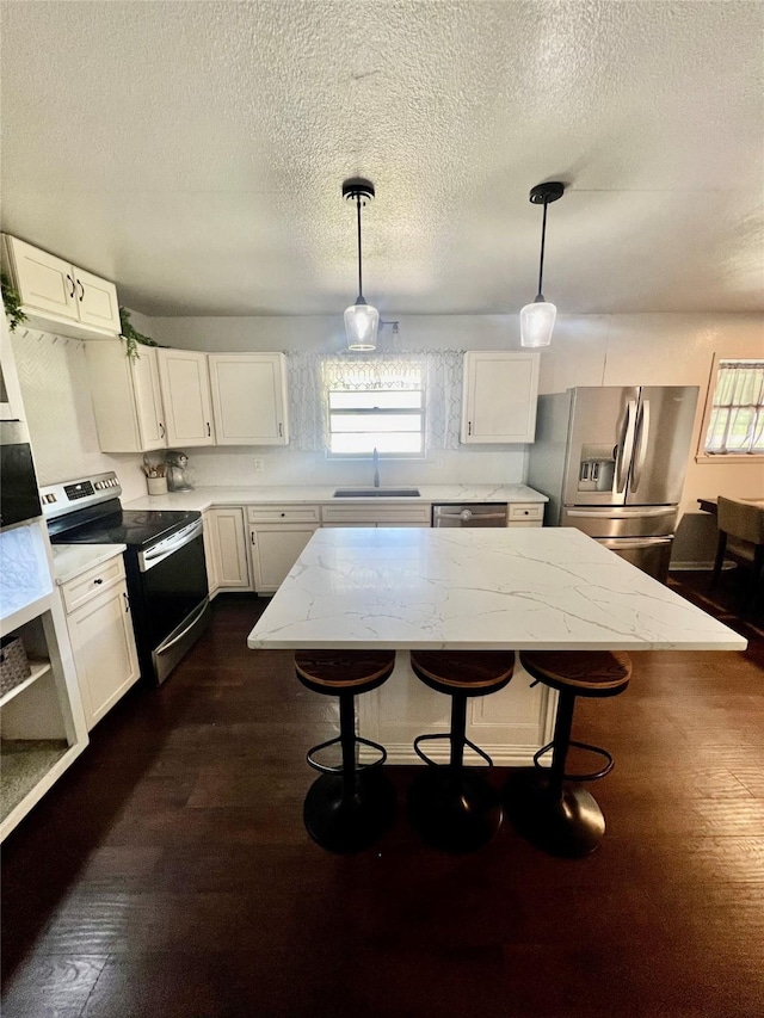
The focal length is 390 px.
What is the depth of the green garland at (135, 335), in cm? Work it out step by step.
Opposite edges: (119, 306), (157, 348)
Actual span ~ 39.6 cm
Span in the image = sqrt((157 - 119)**2 + (348 - 306)**2) = 57 px
Distance from the camera = focal length * actual span / span in the image = 390 * 39.6 / 57 = 270.9 cm
